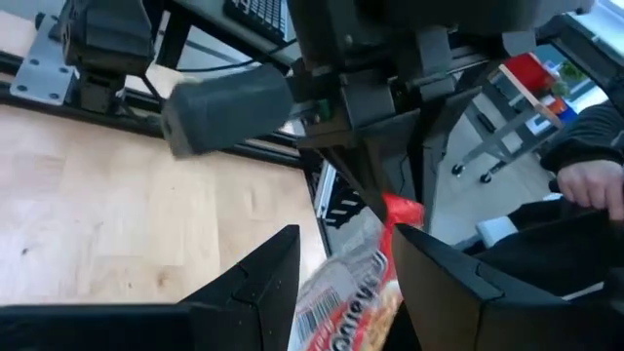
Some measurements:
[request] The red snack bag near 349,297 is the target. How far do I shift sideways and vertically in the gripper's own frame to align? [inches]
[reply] The sideways and vertical offset from the gripper's axis to the red snack bag near 349,297 is 0.2 inches right and 1.6 inches down.
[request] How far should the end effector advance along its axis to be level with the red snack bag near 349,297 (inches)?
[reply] The along-axis distance from the fingertips to the red snack bag near 349,297 works out to 0.6 inches.
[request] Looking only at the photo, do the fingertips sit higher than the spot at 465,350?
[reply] Yes.
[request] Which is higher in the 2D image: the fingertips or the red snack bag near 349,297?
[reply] In the 2D image, the fingertips appear higher than the red snack bag near 349,297.
